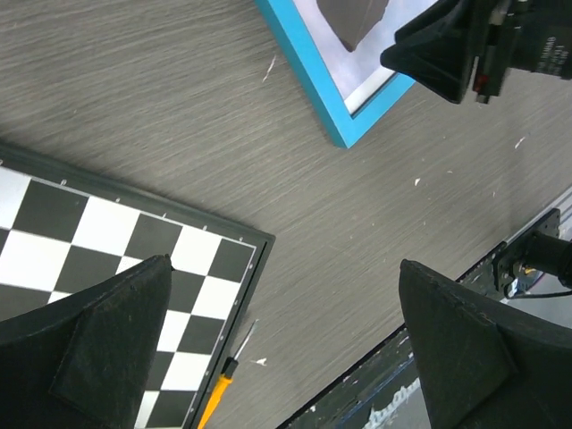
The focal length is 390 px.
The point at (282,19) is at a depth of 31 cm.
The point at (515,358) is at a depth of 7 cm.
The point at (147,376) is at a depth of 13 cm.
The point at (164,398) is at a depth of 33 cm.
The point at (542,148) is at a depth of 63 cm.
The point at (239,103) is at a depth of 33 cm.
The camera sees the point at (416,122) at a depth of 45 cm.
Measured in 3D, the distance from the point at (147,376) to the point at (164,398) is 24 cm.
